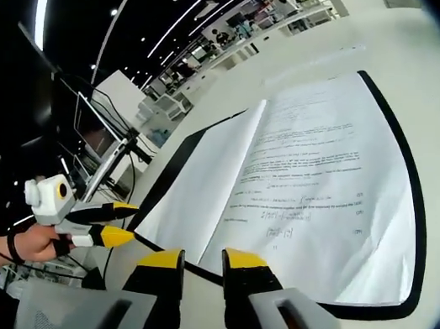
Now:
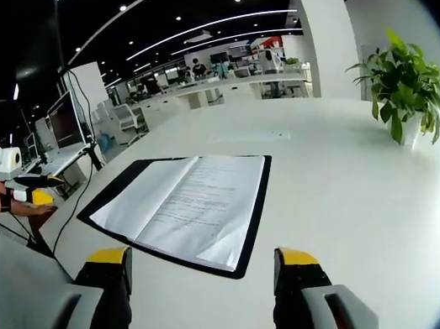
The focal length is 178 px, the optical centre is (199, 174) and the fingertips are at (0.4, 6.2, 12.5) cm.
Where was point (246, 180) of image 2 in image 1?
[360, 106]
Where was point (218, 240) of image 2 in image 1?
[375, 243]
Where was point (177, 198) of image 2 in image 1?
[258, 168]
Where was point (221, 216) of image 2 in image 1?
[358, 180]
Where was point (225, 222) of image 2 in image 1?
[374, 194]
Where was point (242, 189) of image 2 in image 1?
[364, 121]
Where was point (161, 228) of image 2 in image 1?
[246, 236]
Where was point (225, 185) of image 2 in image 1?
[331, 122]
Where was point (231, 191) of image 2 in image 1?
[349, 130]
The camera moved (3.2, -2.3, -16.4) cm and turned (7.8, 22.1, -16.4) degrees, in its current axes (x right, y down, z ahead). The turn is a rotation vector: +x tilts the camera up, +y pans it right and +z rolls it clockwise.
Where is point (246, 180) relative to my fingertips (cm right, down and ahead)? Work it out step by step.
Match in image 1: (360, 106)
Lens distortion: too large to triangulate
Estimated depth: about 36.0 cm
Right of the camera: about 9.8 cm
Down from the camera: about 1.4 cm
From the fingertips = (right, down, depth) - fingertips = (9.8, 1.4, 36.0) - (0.4, 6.2, 12.5) = (9.4, -4.8, 23.5) cm
Between the fingers? no
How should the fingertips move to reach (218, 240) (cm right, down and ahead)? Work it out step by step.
Match in image 1: (375, 243)
Lens distortion: too large to triangulate
Estimated depth: about 24.6 cm
Right of the camera: about 2.7 cm
Down from the camera: about 9.7 cm
From the fingertips = (right, down, depth) - fingertips = (2.7, 9.7, 24.6) - (0.4, 6.2, 12.5) = (2.3, 3.5, 12.1) cm
Between the fingers? no
